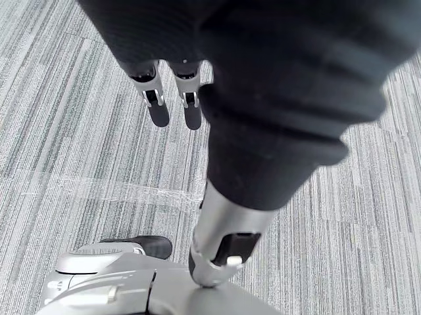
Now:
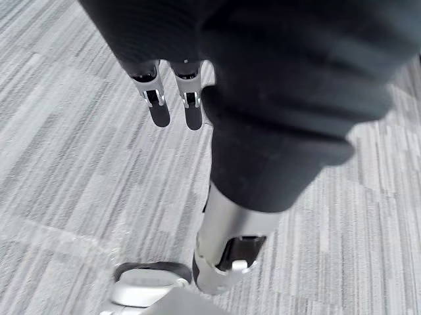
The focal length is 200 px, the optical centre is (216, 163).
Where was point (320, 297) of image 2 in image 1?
[358, 221]
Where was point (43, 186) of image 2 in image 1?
[132, 156]
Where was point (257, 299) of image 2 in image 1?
[311, 224]
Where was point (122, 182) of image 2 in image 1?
[190, 146]
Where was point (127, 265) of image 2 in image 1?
hidden
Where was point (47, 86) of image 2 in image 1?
[106, 69]
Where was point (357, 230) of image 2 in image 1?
[380, 164]
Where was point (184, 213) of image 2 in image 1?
hidden
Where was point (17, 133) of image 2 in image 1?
[97, 114]
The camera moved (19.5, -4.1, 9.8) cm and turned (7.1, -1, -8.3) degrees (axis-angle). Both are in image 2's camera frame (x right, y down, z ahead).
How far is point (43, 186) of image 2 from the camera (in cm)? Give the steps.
Same point in image 1: (132, 156)
Lens distortion: small
Without the rotation = (132, 156) rotated by (-7.1, 1, 8.3) degrees = (136, 169)
Parallax in x = 136 − 43 = 93 px
Pixels from centre = 136 − 216 = -80 px
Depth = (focal length × move right − pixels from centre × move ahead) ÷ parallax = (200 × 19.5 − (-80) × 9.8) ÷ 93 = (3900 − (-784)) ÷ 93 = 4684 ÷ 93 = 50.4 cm
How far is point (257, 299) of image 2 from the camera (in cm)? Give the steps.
Same point in image 1: (311, 224)
Lens distortion: small
Without the rotation = (311, 224) rotated by (-7.1, 1, 8.3) degrees = (308, 267)
Parallax in x = 308 − 257 = 51 px
Pixels from centre = 308 − 216 = 92 px
Depth = (focal length × move right − pixels from centre × move ahead) ÷ parallax = (200 × 19.5 − 92 × 9.8) ÷ 51 = (3900 − 901.6) ÷ 51 = 2998.4 ÷ 51 = 58.8 cm
